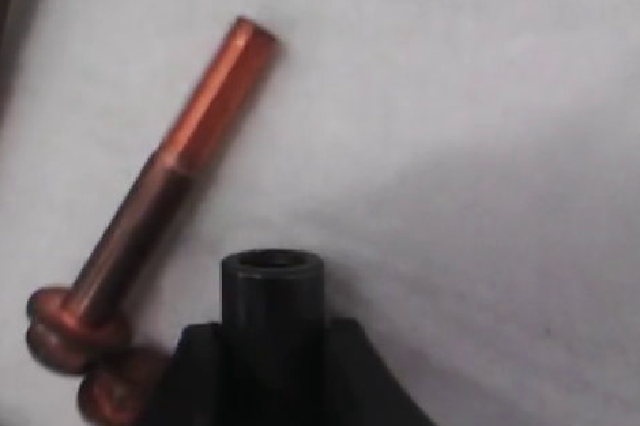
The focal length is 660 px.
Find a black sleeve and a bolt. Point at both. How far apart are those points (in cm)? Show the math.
Black sleeve: at (270, 287), depth ≈ 10.3 cm
Bolt: at (177, 158), depth ≈ 11.6 cm
Difference across the image ≈ 2.6 cm
Depth difference = 11.6 - 10.3 = 1.3 cm
Total distance = √(difference across the image² + depth difference²) = √(2.6² + 1.3²) = 2.9 cm
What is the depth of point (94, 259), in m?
0.121
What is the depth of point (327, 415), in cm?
10.1
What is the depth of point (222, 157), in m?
0.125
